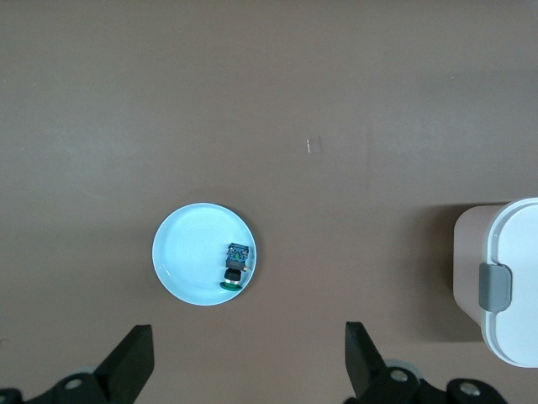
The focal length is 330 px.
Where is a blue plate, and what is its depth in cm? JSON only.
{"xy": [195, 236], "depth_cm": 58.7}
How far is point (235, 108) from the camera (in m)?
0.568
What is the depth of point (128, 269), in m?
0.597
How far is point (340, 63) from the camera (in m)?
0.558
